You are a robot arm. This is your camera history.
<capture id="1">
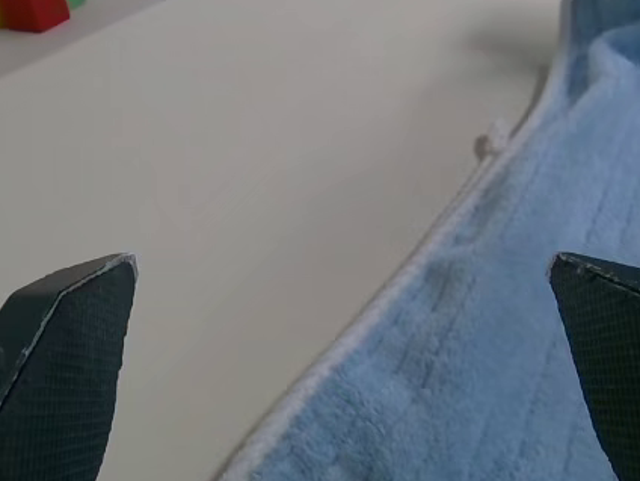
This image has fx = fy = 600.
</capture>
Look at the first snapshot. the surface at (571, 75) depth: 35 cm
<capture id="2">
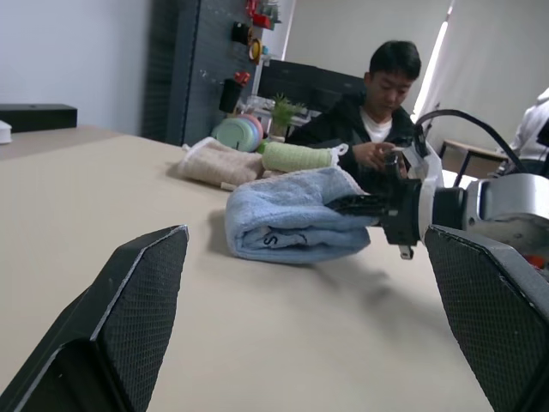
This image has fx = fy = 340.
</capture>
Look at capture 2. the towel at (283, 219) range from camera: 34 cm
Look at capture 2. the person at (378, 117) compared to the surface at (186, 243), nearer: the surface at (186, 243)
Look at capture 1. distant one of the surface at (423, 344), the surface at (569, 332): the surface at (423, 344)
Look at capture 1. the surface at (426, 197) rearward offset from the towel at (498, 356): 8 cm
